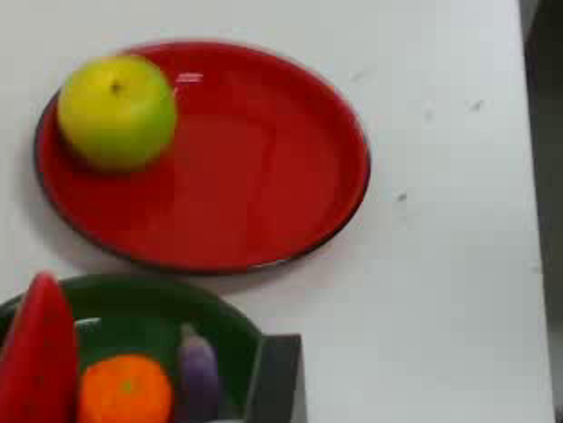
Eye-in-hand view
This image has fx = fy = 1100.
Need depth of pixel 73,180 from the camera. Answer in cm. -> 81.1 cm
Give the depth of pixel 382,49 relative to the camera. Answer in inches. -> 38.1 in
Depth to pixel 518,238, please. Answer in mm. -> 833 mm
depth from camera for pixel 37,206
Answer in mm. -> 810 mm
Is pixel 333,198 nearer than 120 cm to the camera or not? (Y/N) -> Y
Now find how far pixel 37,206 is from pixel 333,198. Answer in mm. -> 215 mm
